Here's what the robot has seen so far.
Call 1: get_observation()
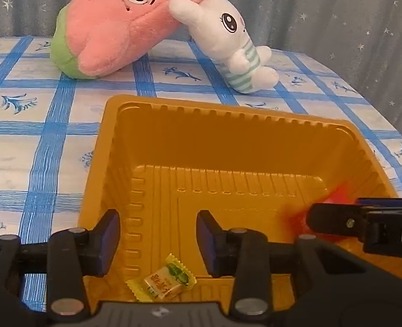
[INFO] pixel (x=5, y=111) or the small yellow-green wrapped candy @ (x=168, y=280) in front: small yellow-green wrapped candy @ (x=168, y=280)
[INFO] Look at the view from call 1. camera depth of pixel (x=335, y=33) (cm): 75.7
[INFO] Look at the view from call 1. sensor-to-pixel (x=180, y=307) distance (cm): 6.3
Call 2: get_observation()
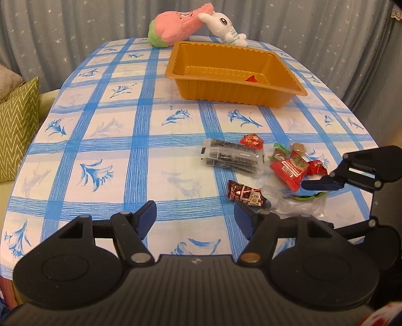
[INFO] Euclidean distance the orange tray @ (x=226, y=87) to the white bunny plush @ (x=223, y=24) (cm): 34.7
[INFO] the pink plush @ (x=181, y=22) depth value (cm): 48.9
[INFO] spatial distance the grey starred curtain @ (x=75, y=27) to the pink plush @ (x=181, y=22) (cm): 55.3
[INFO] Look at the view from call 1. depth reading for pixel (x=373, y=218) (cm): 15.2
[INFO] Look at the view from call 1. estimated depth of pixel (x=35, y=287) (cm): 19.2
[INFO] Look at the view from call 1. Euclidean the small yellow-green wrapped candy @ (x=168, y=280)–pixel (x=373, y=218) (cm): 14.4
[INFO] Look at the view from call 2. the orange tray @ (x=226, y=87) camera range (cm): 31.6
